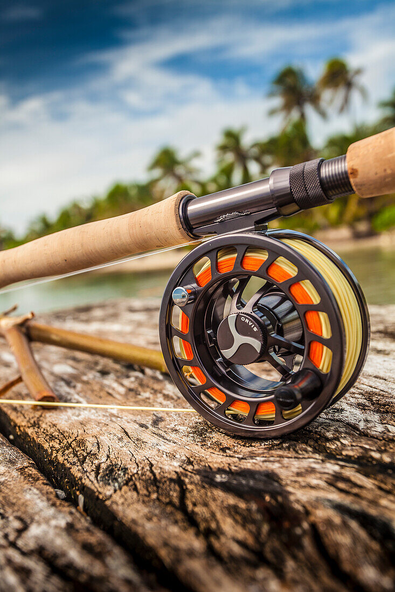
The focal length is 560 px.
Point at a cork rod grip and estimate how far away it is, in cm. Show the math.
Pixel: (373, 164)
Opposite edges: (366, 196), (381, 132)
Size in pixels = √((381 − 366)² + (196 − 132)²) = 66 px
Real size ≈ 3.0 cm
Distance = focal length × real size / size in pixels = 560 × 3.0 / 66 = 25.5 cm
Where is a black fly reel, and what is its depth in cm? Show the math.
Pixel: (263, 331)
Opposite edges: (161, 344), (367, 317)
Size in pixels = √((367 − 161)² + (344 − 317)²) = 208 px
Real size ≈ 10.2 cm
Distance = focal length × real size / size in pixels = 560 × 10.2 / 208 = 27.5 cm
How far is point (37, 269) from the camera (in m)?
0.37
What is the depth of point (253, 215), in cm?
27.2
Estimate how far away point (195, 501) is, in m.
0.24
